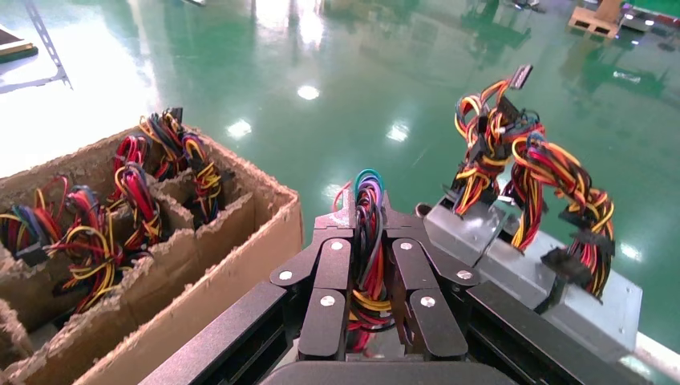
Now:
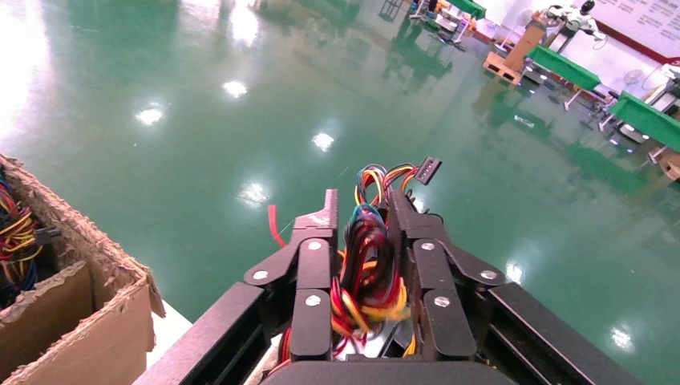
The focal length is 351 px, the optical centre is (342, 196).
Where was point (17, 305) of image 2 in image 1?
[219, 219]
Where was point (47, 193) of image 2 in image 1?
[220, 148]
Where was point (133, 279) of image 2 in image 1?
[287, 201]
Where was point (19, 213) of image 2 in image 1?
[208, 161]
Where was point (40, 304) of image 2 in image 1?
[229, 221]
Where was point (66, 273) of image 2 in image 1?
[242, 200]
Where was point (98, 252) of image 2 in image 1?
[260, 184]
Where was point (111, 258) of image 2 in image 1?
[270, 187]
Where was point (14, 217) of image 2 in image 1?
[206, 163]
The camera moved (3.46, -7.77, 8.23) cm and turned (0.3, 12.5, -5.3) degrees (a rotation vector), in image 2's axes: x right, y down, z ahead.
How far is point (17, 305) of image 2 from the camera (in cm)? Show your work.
Match in image 1: (219, 219)
Lens distortion: small
Without the rotation = (219, 219) rotated by (-0.3, -12.5, 5.3) degrees = (122, 207)
Shift in x = 122 − 17 = 105 px
Pixels from centre = 122 − 342 = -220 px
Depth = (focal length × move right − pixels from centre × move ahead) ÷ shift = (351 × 3.46 − (-220) × 8.23) ÷ 105 = (1214.46 − (-1810.6)) ÷ 105 = 3025.06 ÷ 105 = 28.8 cm
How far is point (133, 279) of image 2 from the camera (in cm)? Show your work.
Match in image 1: (287, 201)
Lens distortion: small
Without the rotation = (287, 201) rotated by (-0.3, -12.5, 5.3) degrees = (204, 194)
Shift in y = 194 − 279 = -85 px
Pixels from centre = 194 − 196 = -2 px
Depth = (focal length × move down − pixels from centre × move ahead) ÷ shift = (351 × (-7.77) − (-2) × 8.23) ÷ (-85) = (-2727.27 − (-16.46)) ÷ (-85) = -2710.81 ÷ (-85) = 31.9 cm
